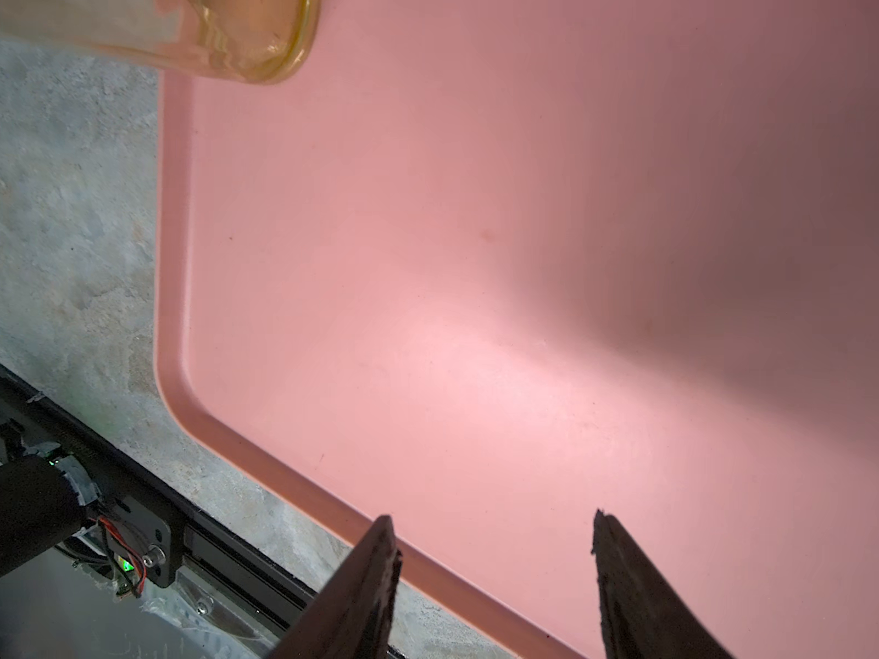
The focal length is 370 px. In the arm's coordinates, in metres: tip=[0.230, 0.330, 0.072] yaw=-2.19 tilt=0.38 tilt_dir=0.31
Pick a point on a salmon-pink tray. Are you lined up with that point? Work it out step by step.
Salmon-pink tray: pixel (465, 285)
Going straight down, the gripper lands at: (536, 418)
Error right in the image ≈ -0.030 m
Error up in the image ≈ 0.051 m
Image right, in the arm's axes = (cos(yaw), sin(yaw)) = (cos(-2.19), sin(-2.19)) = (-0.580, -0.814)
Image up, in the arm's axes = (-sin(yaw), cos(yaw)) = (0.814, -0.580)
Move = error right × image right + error up × image up = -0.030 × (-0.580, -0.814) + 0.051 × (0.814, -0.580) = (0.059, -0.005) m
Goal = tip + move = (0.230, 0.330) + (0.059, -0.005) = (0.289, 0.325) m
Length of the move = √(0.059² + (-0.005)²) = 0.059 m
Lined up (within 0.02 m)? 0.059 ≥ 0.02, so no
